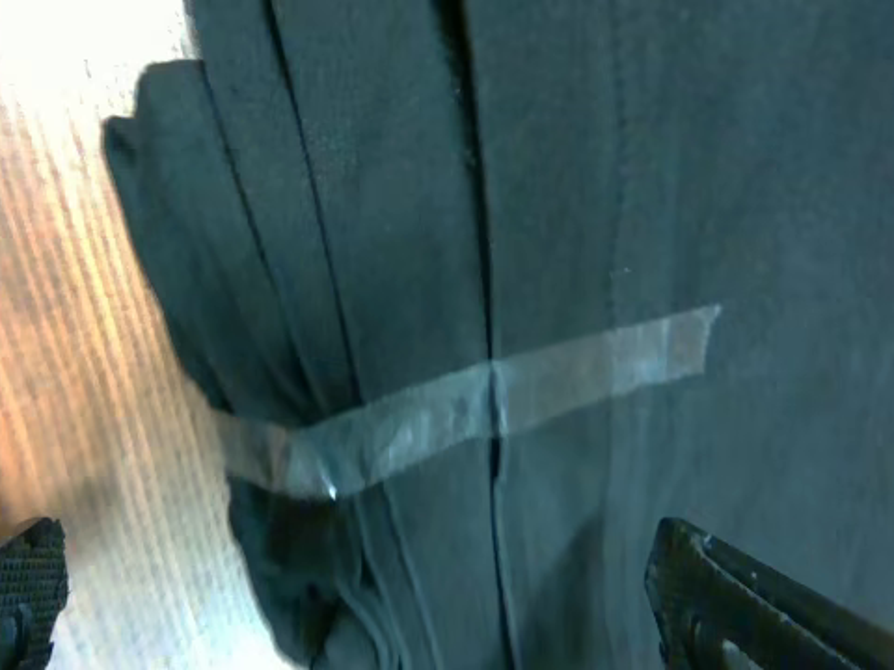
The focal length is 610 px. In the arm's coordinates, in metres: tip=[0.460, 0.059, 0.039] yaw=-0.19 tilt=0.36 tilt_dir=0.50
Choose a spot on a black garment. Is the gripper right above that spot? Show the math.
Black garment: pixel (453, 185)
Where the gripper would land: (299, 437)
Error right in the picture ≈ 0.037 m
Error up in the picture ≈ 0.057 m
Picture right, in the arm's axes = (cos(yaw), sin(yaw)) = (cos(-0.19), sin(-0.19)) = (0.982, -0.189)
Picture up, in the arm's axes = (-sin(yaw), cos(yaw)) = (0.189, 0.982)
Move = error right · picture right + error up · picture up = 0.037 · (0.982, -0.189) + 0.057 · (0.189, 0.982) = (0.047, 0.049) m
Target = tip + move = (0.460, 0.059) + (0.047, 0.049) = (0.507, 0.108) m
Length of the move = √(0.047² + 0.049²) = 0.068 m
Lined up (within 0.02 m)? 0.068 ≥ 0.02, so no
